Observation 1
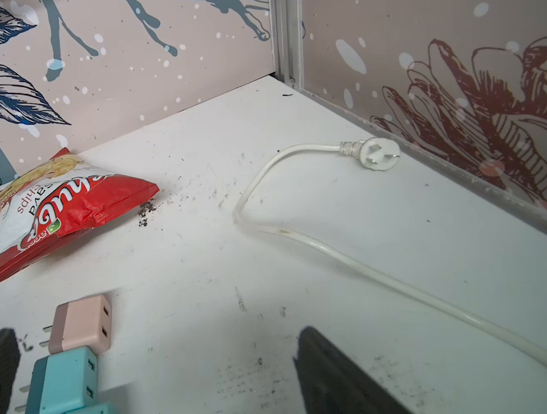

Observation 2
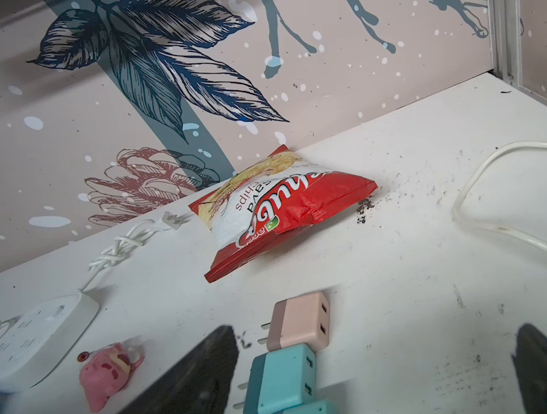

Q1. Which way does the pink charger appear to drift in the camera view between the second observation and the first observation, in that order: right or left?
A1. Left

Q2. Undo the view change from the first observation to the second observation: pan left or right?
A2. Right

